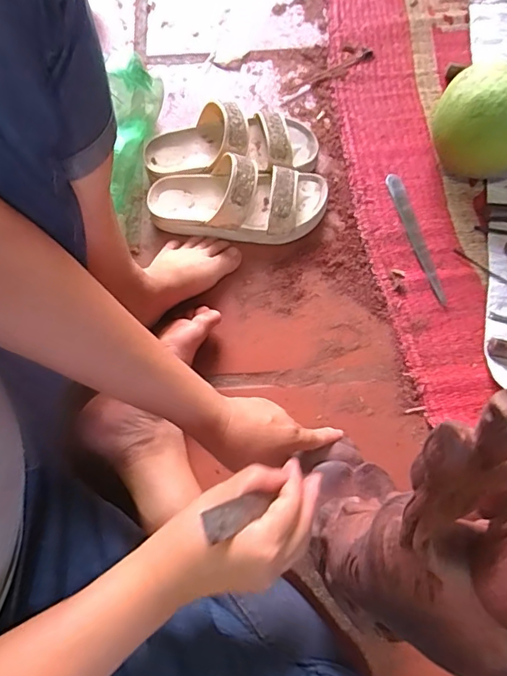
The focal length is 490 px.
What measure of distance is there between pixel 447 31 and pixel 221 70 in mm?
354

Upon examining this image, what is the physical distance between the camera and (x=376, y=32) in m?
0.748

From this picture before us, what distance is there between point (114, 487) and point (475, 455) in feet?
1.384

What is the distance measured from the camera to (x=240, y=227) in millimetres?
622

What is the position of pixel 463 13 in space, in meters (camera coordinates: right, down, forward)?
(0.324, -0.500, 0.757)

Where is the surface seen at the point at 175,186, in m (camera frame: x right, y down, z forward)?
(-0.102, -0.196, 0.638)

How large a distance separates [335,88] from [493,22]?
0.269 meters

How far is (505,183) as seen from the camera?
65.5 cm

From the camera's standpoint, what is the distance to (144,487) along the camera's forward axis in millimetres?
486

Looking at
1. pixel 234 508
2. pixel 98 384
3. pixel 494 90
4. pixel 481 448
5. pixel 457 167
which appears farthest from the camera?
pixel 457 167

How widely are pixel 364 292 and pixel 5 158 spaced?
42.6 cm

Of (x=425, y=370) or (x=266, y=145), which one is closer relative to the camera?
(x=425, y=370)

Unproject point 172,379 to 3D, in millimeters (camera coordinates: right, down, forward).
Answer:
(-63, 32, 380)

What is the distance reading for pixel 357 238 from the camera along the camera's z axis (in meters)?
0.632

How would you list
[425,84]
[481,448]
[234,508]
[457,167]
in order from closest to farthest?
1. [481,448]
2. [234,508]
3. [457,167]
4. [425,84]

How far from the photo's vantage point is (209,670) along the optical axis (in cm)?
35.5

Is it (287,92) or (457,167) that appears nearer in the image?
(457,167)

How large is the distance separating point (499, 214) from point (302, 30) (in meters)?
0.425

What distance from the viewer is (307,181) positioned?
25.22 inches

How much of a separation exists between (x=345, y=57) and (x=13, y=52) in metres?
0.590

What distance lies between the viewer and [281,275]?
62.2cm

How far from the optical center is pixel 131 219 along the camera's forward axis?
65.9cm

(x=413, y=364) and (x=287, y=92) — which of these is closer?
(x=413, y=364)
